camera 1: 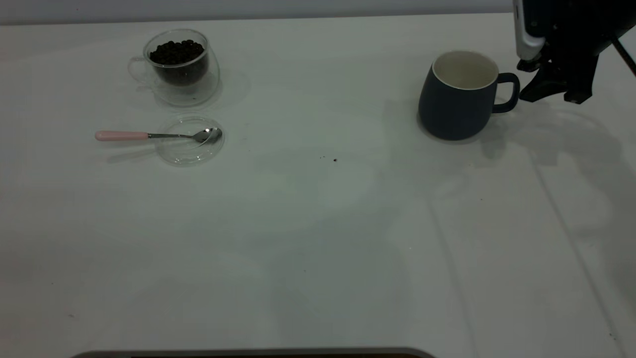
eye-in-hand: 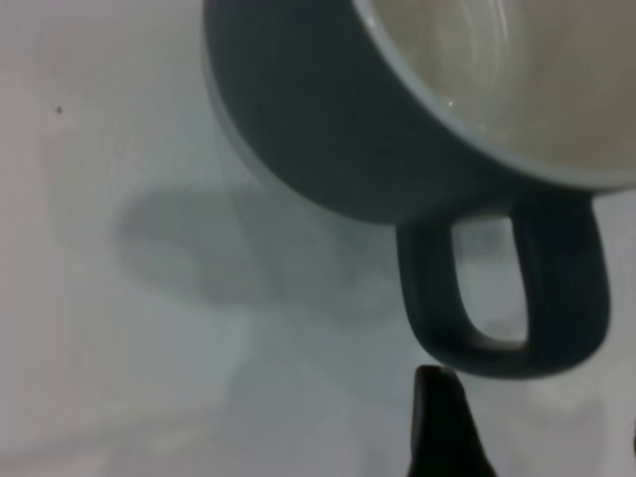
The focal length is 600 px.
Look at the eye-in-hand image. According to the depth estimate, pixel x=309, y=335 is 16 cm from the camera.
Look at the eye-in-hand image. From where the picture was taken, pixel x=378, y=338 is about 17 cm away.
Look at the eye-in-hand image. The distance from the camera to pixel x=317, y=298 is 16 cm.
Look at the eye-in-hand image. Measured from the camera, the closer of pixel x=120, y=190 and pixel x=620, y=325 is pixel x=120, y=190.
